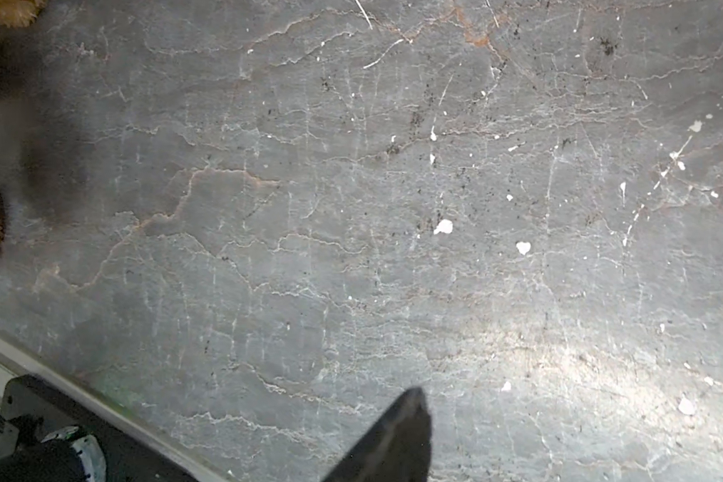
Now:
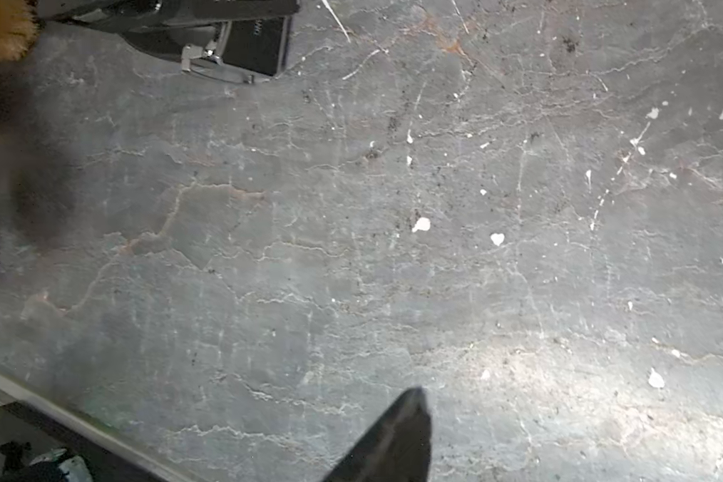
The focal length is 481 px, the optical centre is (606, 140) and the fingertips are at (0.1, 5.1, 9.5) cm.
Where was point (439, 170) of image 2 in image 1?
[464, 171]
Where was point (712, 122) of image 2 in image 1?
out of view
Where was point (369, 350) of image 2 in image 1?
[386, 352]
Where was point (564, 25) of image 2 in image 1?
[602, 25]
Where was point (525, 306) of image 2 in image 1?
[550, 319]
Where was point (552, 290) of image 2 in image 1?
[579, 305]
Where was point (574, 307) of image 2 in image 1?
[602, 325]
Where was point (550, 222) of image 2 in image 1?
[580, 234]
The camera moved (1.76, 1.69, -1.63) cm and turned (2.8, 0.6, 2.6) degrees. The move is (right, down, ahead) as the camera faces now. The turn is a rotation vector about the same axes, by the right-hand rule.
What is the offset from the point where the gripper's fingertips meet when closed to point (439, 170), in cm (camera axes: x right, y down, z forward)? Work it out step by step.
Same point in image 1: (464, 171)
Lens distortion: small
Corrected for the turn = (464, 171) rotated by (-2.8, -0.6, -2.6) degrees = (460, 201)
Disparity in y = 201 - 170 = 31 px
Pixels from centre = 201 - 140 = 61 px
Depth = (focal length * move down - pixels from centre * move ahead) / disparity = (481 * 1.69 - 61 * (-1.63)) / 31 = (812.89 - (-99.43)) / 31 = 912.32 / 31 = 29.4 cm
Right of the camera = (x - centre x) * depth / focal length = (439 - 606) * 29.4 / 481 = -10.2 cm
Down from the camera = (y - centre y) * depth / focal length = (170 - 140) * 29.4 / 481 = 1.8 cm
From the fingertips = (right, down, depth) - fingertips = (-10.2, 1.8, 29.4) - (0.1, 5.1, 9.5) = (-10.3, -3.3, 19.9) cm
Is that point where the fingertips would close? no
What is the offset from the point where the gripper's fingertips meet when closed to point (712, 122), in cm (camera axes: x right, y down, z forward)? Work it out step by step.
Same point in image 1: out of view, so can't triangulate
Estimated depth ~ 25.3 cm
Right of the camera = (x - centre x) * depth / focal length = (712 - 606) * 25.3 / 481 = 5.6 cm
Down from the camera = (y - centre y) * depth / focal length = (122 - 140) * 25.3 / 481 = -0.9 cm
From the fingertips = (right, down, depth) - fingertips = (5.6, -0.9, 25.3) - (0.1, 5.1, 9.5) = (5.5, -6.0, 15.8) cm
Is that point where the fingertips would close? no
